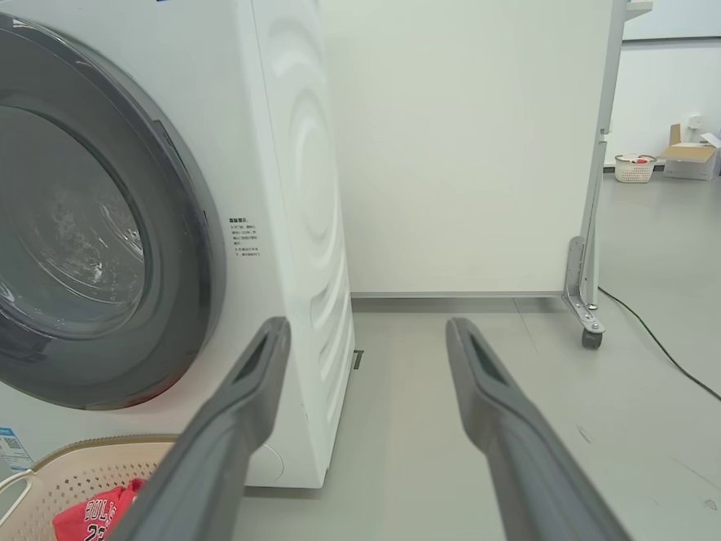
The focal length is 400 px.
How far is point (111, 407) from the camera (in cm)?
51.3
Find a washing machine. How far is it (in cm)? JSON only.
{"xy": [82, 151], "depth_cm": 41.3}
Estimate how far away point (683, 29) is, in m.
1.564
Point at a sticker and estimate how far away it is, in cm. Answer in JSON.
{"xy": [242, 229], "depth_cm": 41.8}
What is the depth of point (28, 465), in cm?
66.3
